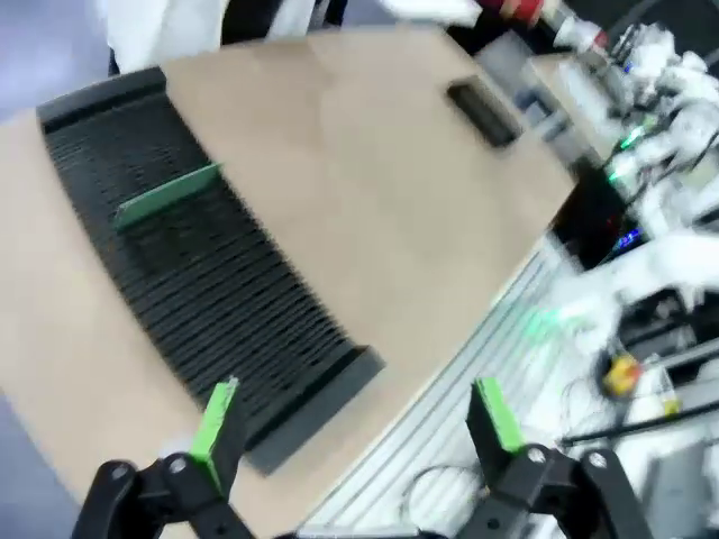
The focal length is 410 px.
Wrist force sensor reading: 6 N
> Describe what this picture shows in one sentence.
A robot gripper is held above a tan table with a black slotted rack holding a thin green board, with blurry robot equipment off to the right.
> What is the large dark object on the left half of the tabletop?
It is a black rack with a row of slots.
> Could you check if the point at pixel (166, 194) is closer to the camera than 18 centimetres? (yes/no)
no
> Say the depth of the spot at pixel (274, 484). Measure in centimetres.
37.3 centimetres
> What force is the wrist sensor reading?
6 N
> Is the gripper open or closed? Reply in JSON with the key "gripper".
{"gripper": "open"}
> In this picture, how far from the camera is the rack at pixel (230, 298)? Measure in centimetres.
40.5 centimetres
